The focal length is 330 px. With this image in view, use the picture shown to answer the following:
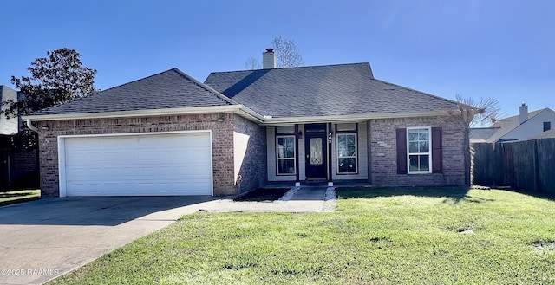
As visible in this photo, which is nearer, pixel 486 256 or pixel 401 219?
pixel 486 256

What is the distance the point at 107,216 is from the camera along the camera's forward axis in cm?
734

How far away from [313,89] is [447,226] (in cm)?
966

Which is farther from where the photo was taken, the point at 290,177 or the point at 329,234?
the point at 290,177

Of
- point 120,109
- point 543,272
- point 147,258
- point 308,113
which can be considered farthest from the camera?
point 308,113

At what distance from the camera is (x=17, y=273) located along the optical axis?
3914 mm

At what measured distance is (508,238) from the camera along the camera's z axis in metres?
4.75

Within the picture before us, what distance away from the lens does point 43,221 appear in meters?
6.96

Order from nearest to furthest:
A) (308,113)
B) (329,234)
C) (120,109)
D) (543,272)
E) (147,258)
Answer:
(543,272) → (147,258) → (329,234) → (120,109) → (308,113)

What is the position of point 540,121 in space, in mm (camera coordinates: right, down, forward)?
(23626, -1868, 29516)

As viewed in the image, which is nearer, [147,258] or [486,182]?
[147,258]

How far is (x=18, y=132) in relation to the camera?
16.0 metres

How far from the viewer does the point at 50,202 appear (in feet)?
32.3

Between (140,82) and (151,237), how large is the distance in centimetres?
861

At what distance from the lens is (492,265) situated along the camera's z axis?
12.3ft

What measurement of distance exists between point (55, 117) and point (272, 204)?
25.3 feet

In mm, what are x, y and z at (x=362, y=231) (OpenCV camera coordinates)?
(1350, 1426, 5250)

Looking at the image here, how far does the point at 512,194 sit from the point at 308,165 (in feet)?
22.9

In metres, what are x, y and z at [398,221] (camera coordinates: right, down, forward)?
(2.19, 1.43, 5.94)

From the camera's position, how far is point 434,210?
7.03 m

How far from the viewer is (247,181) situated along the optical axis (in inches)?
439

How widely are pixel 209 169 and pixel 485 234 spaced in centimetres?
734

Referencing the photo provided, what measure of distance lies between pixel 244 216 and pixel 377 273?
3.60 metres
